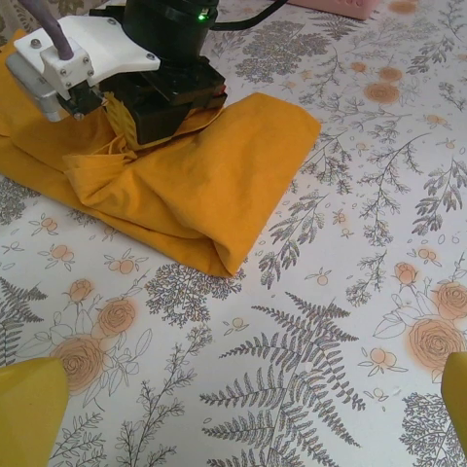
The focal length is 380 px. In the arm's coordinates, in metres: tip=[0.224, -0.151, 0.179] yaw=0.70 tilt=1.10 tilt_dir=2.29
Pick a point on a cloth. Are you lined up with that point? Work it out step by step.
Cloth: pixel (197, 197)
Spot straight below the gripper: (264, 459)
Error right in the picture ≈ -0.046 m
Error up in the picture ≈ 0.168 m
Picture right, in the arm's axes = (cos(yaw), sin(yaw)) = (cos(0.70), sin(0.70)) = (0.765, 0.644)
Picture up, in the arm's axes = (-sin(yaw), cos(yaw)) = (-0.644, 0.765)
Move = error right · picture right + error up · picture up = -0.046 · (0.765, 0.644) + 0.168 · (-0.644, 0.765) = (-0.143, 0.099) m
New position = tip + move = (0.224, -0.151) + (-0.143, 0.099) = (0.081, -0.052) m
Distance to move = √((-0.143)² + 0.099²) = 0.174 m
Lined up (within 0.02 m)? 0.174 ≥ 0.02, so no
